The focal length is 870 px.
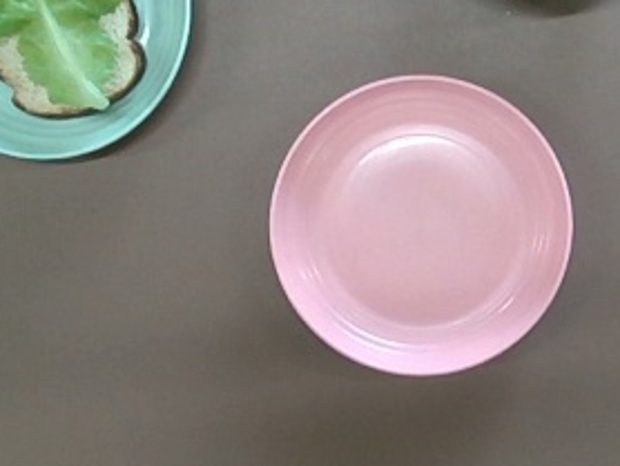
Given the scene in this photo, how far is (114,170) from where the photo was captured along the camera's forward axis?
1.996 feet

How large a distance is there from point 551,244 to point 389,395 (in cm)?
15.5

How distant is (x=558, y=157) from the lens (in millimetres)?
569

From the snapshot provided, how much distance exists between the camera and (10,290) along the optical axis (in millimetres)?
627

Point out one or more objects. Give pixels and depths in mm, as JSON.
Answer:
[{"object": "pink plate", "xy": [422, 226], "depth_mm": 577}]

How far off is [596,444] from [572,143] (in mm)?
210

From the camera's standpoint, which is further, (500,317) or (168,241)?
(168,241)

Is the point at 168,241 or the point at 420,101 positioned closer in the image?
the point at 420,101

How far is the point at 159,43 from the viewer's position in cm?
58.5

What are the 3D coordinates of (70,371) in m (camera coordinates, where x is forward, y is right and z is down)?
(0.628, -0.166, 0.097)

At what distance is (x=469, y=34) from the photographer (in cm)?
56.8

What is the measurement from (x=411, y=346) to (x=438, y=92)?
0.557 feet

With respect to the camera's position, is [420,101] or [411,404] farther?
[411,404]

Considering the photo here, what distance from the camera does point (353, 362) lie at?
0.602 metres

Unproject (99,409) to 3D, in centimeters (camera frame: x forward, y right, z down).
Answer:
(62.8, -14.7, 12.4)

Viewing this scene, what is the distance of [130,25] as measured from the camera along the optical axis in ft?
1.918

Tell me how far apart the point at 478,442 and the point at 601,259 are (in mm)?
153

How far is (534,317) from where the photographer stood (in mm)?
555
